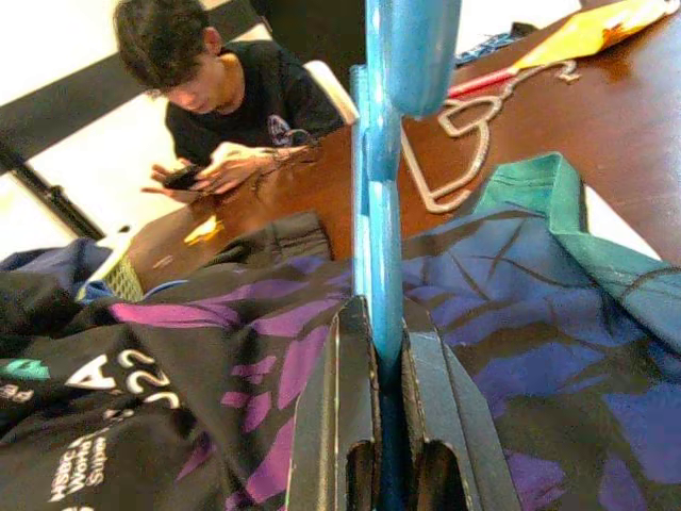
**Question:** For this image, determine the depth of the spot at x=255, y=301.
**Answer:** 0.234 m.

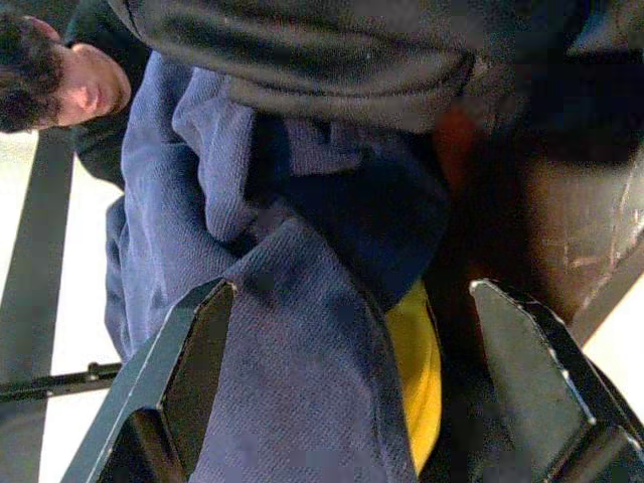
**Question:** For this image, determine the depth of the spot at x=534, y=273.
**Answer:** 0.171 m.

